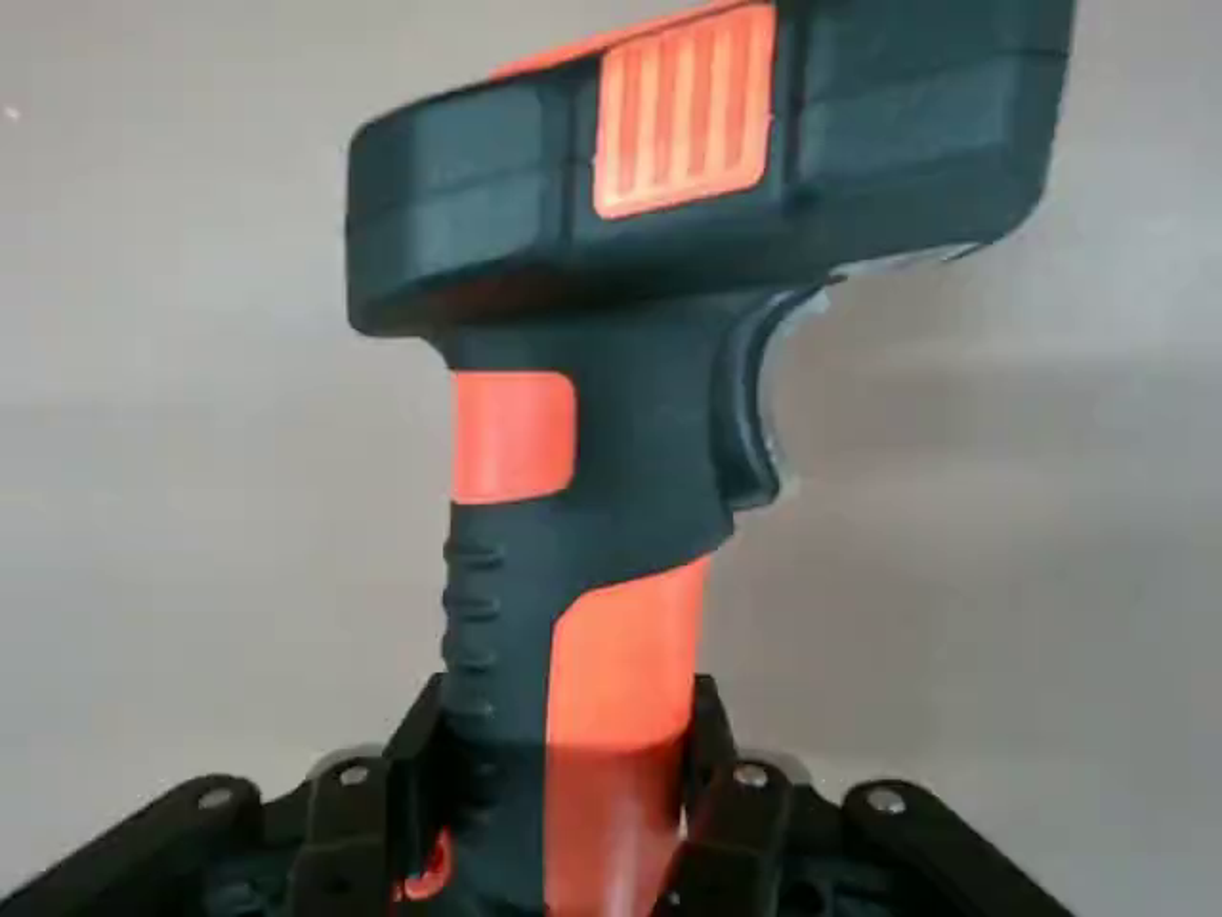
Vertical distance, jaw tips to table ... 10.8 cm.
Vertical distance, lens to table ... 25.2 cm.
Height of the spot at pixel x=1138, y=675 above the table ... 0.0 cm.
